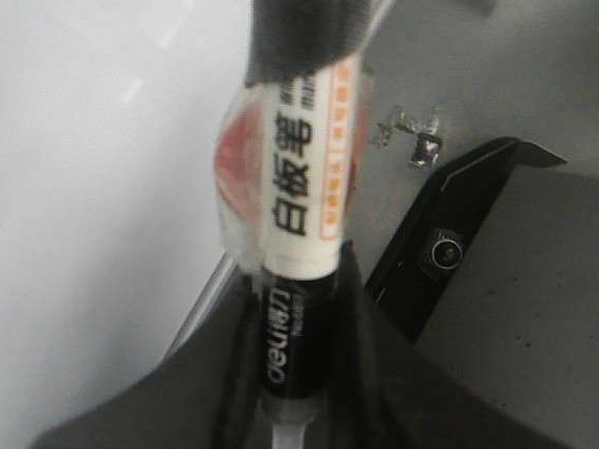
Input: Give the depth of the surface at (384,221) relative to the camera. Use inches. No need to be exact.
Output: ~42 inches.
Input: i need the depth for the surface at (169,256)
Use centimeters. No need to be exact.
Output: ~33 centimeters.
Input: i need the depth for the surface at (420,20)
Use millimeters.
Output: ~1063 millimeters.
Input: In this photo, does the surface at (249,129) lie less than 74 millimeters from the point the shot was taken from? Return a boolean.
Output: False
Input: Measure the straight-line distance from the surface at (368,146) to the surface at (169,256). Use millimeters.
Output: ~785 millimeters.
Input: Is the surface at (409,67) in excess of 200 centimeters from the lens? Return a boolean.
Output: False
